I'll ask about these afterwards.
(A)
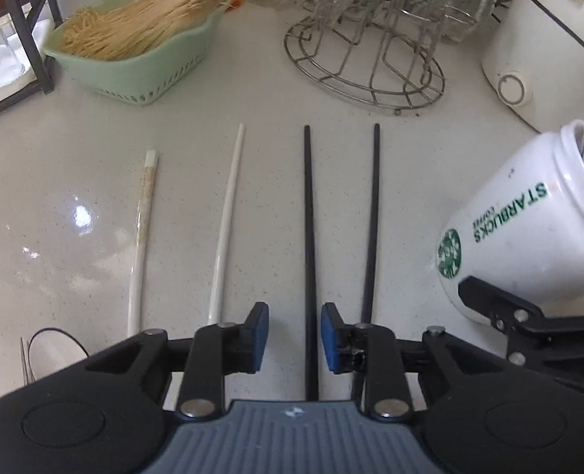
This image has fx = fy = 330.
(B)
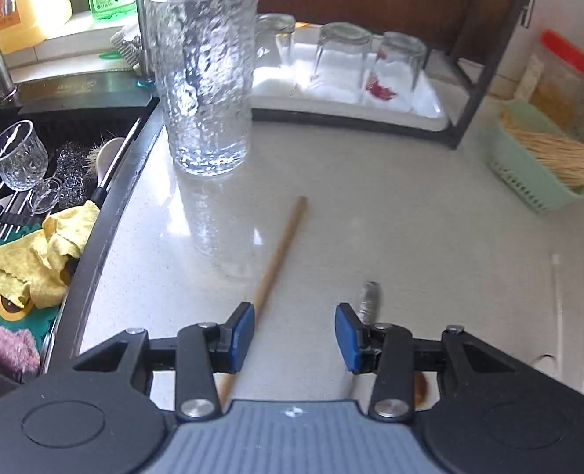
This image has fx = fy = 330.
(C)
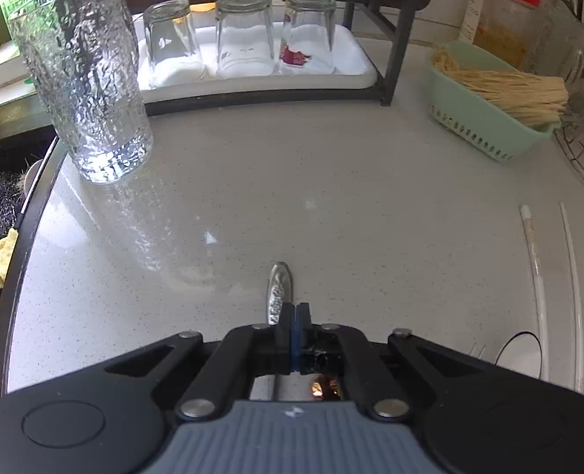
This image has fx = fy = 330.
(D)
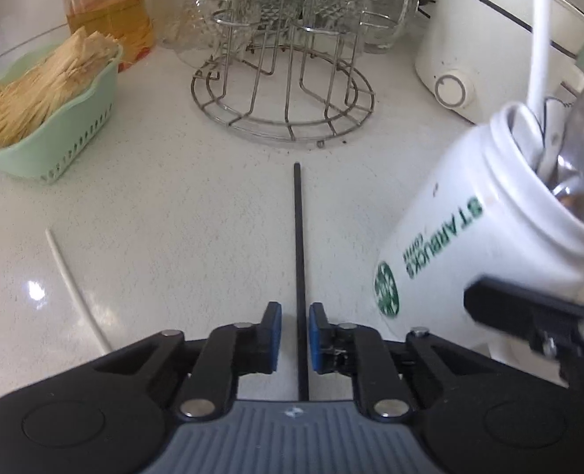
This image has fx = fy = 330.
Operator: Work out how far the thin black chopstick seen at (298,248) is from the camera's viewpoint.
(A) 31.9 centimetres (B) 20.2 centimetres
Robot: B
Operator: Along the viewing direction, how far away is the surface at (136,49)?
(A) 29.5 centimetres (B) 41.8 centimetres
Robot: A
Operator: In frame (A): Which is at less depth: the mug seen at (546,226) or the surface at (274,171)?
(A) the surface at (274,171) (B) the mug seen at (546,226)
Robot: B
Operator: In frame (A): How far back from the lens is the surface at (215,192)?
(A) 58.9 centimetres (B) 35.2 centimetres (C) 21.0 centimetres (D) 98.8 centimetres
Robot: C
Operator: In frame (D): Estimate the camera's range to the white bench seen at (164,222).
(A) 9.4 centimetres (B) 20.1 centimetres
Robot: B
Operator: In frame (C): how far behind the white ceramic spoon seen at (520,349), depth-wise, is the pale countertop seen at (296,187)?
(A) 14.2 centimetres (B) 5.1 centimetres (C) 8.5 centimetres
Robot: C
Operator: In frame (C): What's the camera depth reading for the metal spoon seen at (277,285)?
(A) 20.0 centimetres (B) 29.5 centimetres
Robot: A
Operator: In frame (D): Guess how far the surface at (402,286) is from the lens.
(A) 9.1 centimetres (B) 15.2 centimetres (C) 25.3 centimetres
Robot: B
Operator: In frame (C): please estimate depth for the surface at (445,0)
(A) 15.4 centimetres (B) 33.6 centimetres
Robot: B
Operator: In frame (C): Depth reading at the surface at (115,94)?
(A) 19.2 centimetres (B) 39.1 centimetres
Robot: A
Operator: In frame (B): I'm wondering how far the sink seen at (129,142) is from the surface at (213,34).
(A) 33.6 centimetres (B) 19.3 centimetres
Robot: B
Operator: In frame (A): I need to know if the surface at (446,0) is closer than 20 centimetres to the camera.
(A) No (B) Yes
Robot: A
